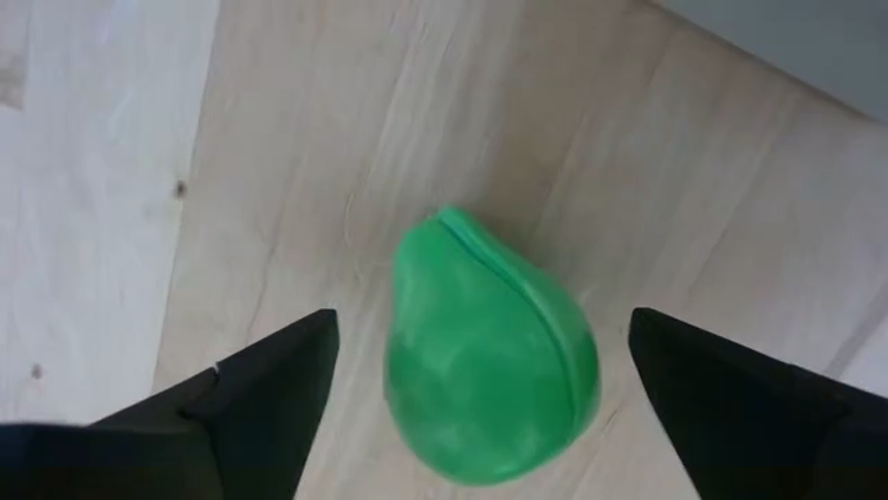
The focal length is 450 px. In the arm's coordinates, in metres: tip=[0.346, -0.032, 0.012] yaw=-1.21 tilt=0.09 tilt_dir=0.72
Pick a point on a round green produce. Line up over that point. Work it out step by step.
Round green produce: pixel (494, 368)
Spot straight below the gripper: (488, 332)
Gap right in the image: about 0.000 m
Gap up in the image: about 0.002 m
Image right, in the arm's axes = (cos(yaw), sin(yaw)) = (cos(-1.21), sin(-1.21)) = (0.353, -0.936)
Image up, in the arm's axes = (-sin(yaw), cos(yaw)) = (0.936, 0.353)
Move = gap right * image right + gap up * image up = 0.000 * (0.353, -0.936) + 0.002 * (0.936, 0.353) = (0.002, 0.001) m
Target = tip + move = (0.346, -0.032) + (0.002, 0.001) = (0.348, -0.031) m
Distance to move = sqrt(0.002^2 + 0.001^2) = 0.002 m
Already lined up (within 0.02 m)? 0.002 < 0.02, so yes
